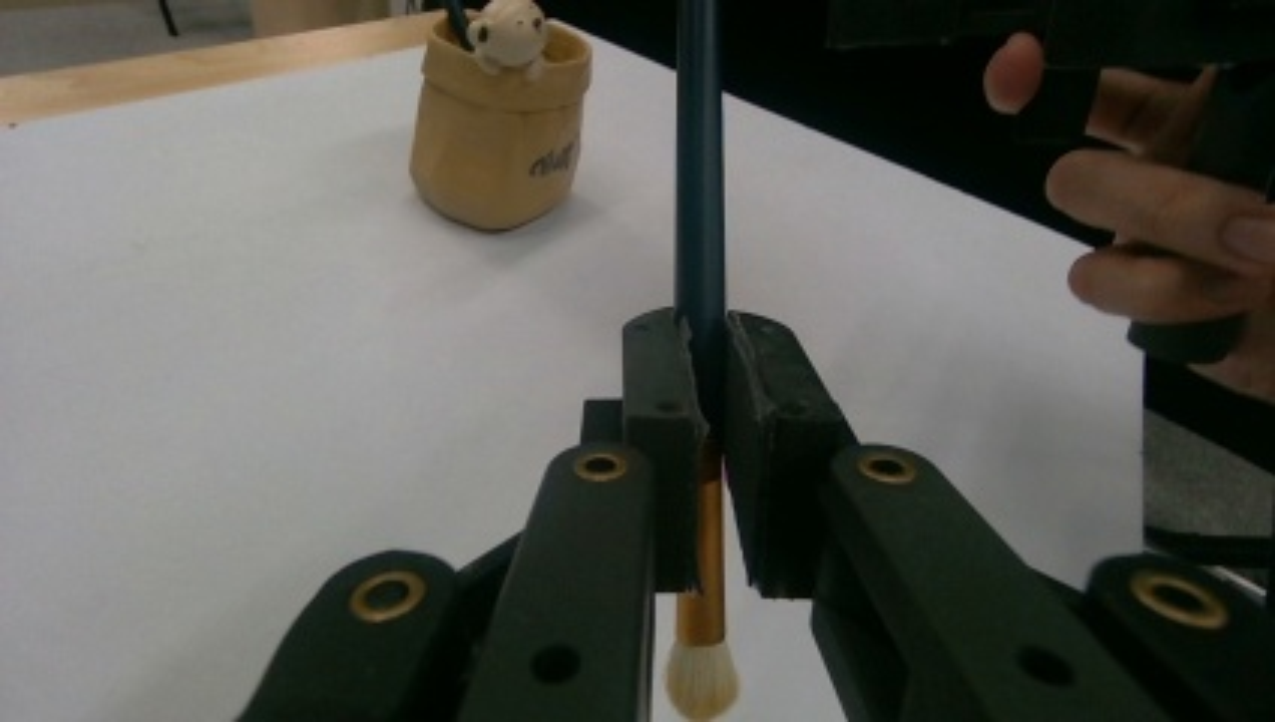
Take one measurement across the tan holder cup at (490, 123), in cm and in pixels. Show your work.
True size ≈ 7.4 cm
Edge pixels: (419, 114), (580, 136)
Apparent size = √((580 - 419)² + (136 - 114)²) = 162 px
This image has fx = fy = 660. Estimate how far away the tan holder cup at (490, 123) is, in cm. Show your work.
Depth = focal length · true size / apparent size = 660 · 7.4 / 162 = 30.1 cm
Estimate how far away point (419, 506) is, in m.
0.20
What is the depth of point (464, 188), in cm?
29.6
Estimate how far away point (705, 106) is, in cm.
11.8
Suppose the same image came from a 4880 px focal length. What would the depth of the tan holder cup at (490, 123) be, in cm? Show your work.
Depth = focal length · true size / apparent size = 4880 · 7.4 / 162 = 222.9 cm
